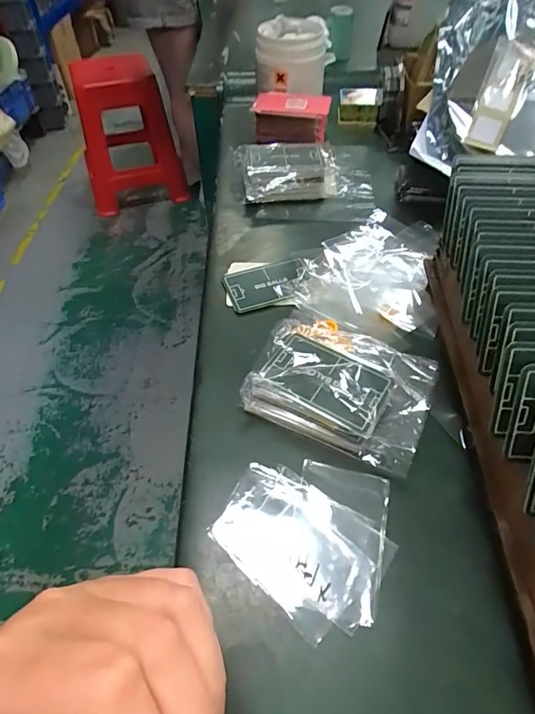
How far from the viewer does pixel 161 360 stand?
4.396ft

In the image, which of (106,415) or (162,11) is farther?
(162,11)

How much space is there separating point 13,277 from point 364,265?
1.558 m

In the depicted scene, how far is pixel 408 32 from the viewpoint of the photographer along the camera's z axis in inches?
29.20

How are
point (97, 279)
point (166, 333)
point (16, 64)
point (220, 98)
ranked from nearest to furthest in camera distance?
point (220, 98), point (166, 333), point (97, 279), point (16, 64)

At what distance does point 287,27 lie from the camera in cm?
60.2

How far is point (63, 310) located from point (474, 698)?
5.014ft

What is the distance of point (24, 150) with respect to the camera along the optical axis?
204.7cm

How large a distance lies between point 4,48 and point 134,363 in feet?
5.606

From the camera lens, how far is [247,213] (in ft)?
1.628

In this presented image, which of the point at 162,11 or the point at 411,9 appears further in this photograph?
the point at 162,11

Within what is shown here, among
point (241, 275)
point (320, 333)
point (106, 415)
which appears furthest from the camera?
point (106, 415)

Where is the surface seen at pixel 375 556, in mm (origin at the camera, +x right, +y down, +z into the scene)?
(64, 119, 261)

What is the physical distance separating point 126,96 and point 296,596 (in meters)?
1.938

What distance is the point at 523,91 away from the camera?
0.467 meters

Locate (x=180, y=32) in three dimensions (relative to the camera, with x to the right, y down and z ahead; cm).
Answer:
(-27.1, -101.0, 136.2)

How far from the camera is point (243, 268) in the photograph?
436mm

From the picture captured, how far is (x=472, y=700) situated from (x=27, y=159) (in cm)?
246.4

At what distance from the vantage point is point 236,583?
252 millimetres

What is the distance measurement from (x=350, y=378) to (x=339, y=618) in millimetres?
149

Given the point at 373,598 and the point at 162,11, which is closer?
the point at 373,598

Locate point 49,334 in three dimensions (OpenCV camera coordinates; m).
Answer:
(-0.700, -0.072, 1.406)

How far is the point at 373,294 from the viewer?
398 mm
